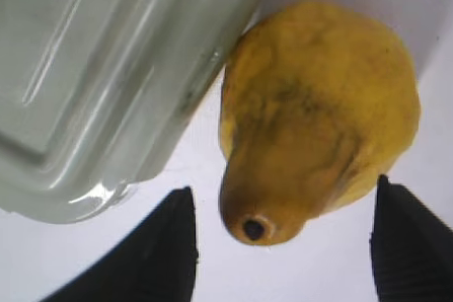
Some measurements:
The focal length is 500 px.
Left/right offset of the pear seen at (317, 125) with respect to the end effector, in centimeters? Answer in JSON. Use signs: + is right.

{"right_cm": 1.0}

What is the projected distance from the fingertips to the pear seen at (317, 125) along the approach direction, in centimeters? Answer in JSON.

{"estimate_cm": 2.4}

